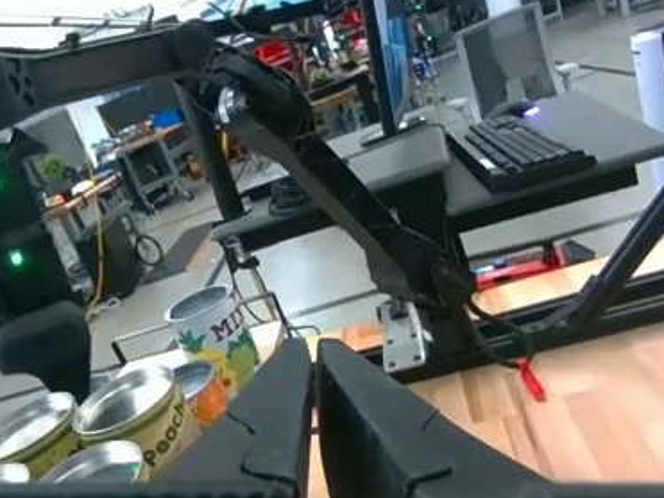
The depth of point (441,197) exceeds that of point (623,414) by 45.2 centimeters.
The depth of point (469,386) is 65.8 centimeters.
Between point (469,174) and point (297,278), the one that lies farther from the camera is point (297,278).
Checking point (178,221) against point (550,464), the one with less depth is point (550,464).
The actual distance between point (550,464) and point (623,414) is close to 8.6 centimeters.
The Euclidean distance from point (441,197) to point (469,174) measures 18.1 centimeters.
